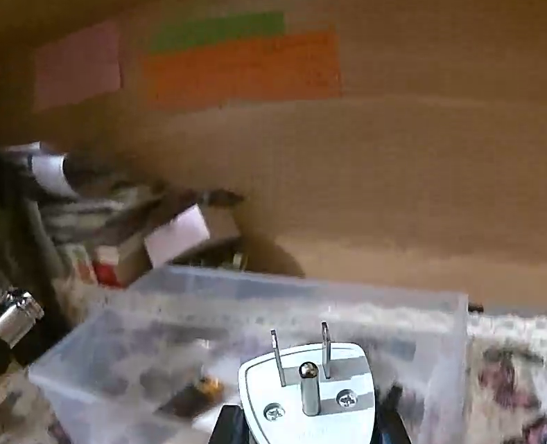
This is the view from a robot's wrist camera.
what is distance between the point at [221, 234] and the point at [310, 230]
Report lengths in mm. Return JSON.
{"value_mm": 92}
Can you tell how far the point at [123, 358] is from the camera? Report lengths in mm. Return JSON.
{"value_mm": 353}
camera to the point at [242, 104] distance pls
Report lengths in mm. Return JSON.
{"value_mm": 420}
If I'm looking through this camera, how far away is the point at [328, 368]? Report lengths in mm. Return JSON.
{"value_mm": 106}
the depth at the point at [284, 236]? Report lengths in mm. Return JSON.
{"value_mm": 454}
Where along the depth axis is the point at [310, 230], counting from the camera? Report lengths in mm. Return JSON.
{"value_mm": 442}
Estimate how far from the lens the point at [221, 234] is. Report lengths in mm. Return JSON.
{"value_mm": 422}
